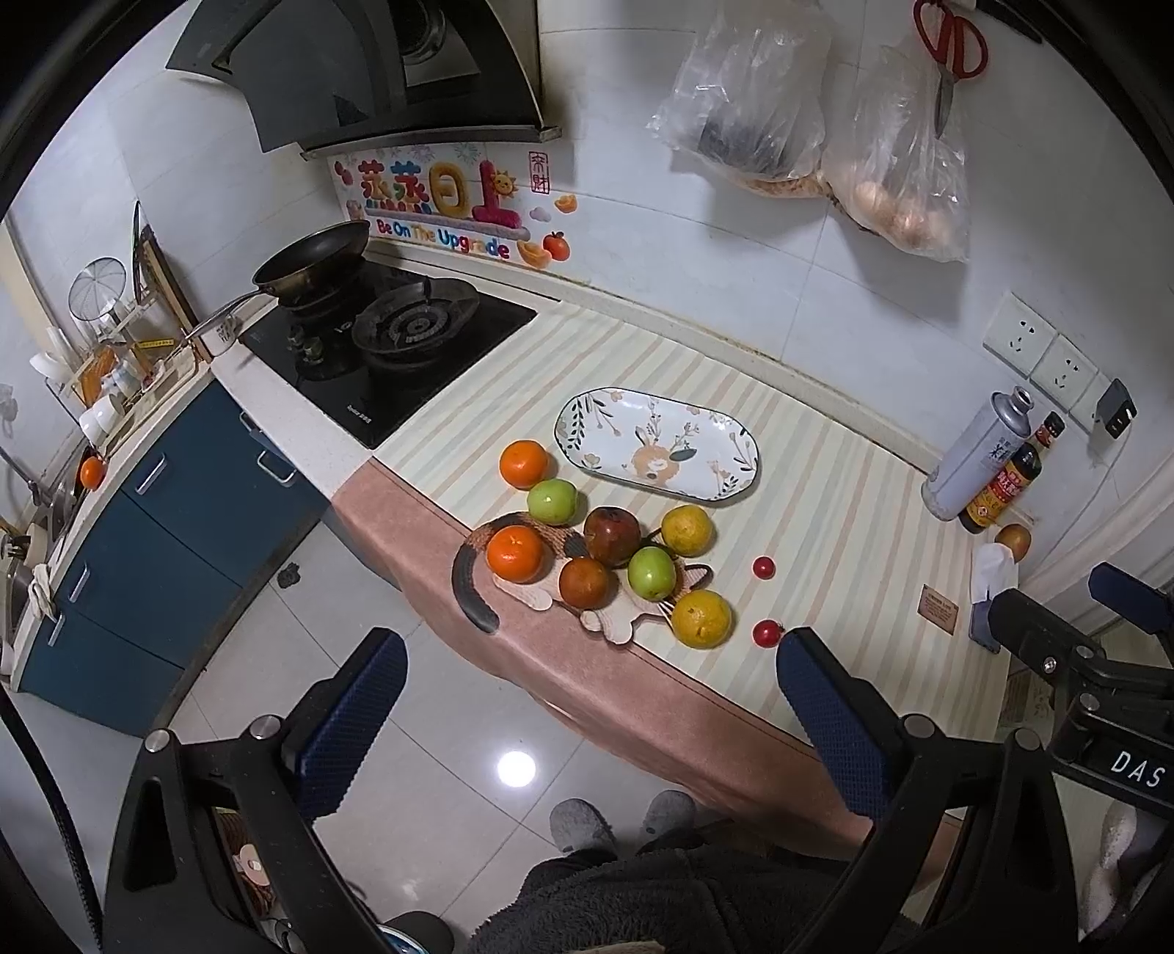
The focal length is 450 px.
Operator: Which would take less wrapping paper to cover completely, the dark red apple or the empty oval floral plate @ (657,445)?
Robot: The dark red apple
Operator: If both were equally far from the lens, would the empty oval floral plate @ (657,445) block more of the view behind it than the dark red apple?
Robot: Yes
